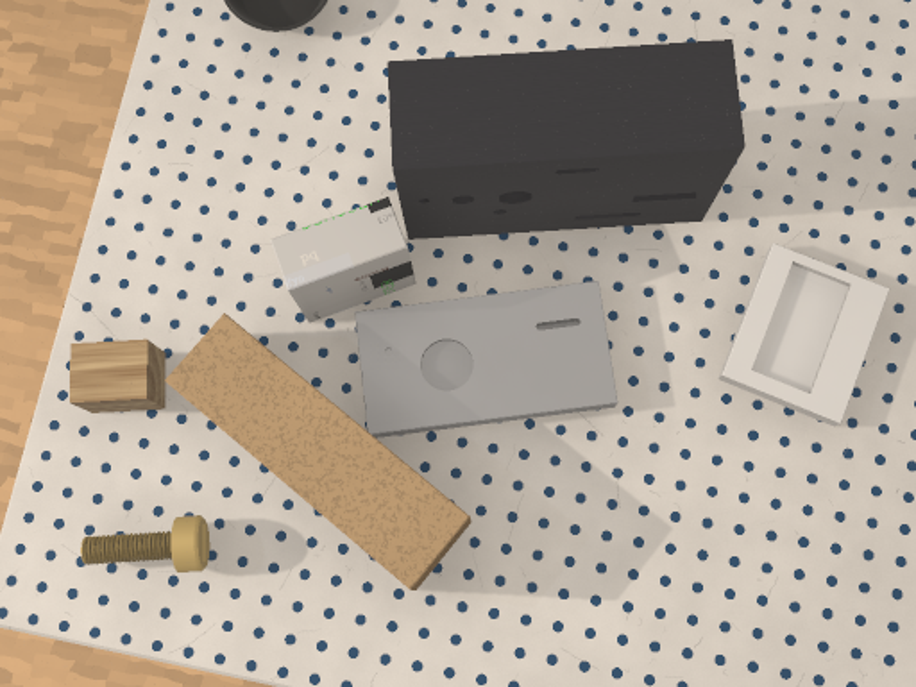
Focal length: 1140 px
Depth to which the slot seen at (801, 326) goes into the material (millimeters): 6
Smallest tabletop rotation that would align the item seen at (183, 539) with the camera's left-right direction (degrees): 4
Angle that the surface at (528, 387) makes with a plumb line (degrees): 90
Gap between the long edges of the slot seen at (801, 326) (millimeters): 35
